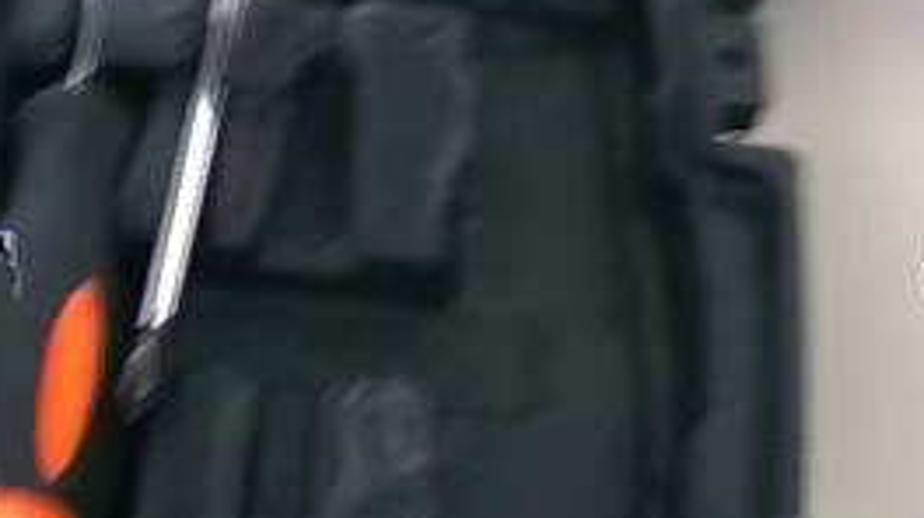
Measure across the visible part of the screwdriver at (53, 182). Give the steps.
Real size ≈ 1.6 cm
Edges: (16, 178), (117, 189)
Size in the image = √((117 - 16)² + (189 - 178)²) = 102 px
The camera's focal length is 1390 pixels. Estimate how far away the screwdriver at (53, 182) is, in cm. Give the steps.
Distance = focal length × real size / size in the image = 1390 × 1.6 / 102 = 21.8 cm
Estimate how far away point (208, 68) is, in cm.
23.6
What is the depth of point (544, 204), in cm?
24.0
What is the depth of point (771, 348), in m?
0.202
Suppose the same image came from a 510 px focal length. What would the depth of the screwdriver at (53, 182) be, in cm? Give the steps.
Distance = focal length × real size / size in the image = 510 × 1.6 / 102 = 8.0 cm
